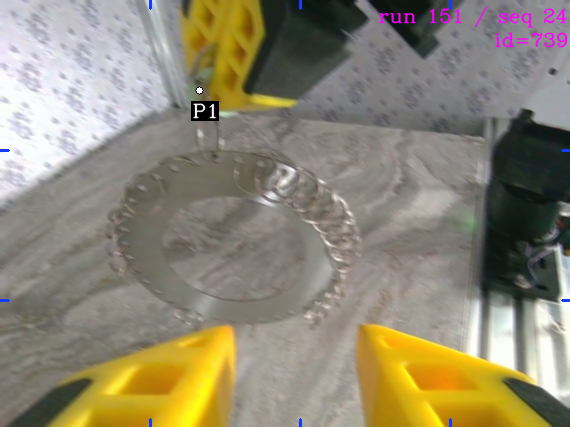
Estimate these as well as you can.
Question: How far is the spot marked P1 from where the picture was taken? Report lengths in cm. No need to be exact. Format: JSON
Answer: {"estimate_cm": 15}

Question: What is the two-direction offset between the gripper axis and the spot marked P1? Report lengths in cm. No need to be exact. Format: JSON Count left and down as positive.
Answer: {"left_cm": 4, "down_cm": -5}

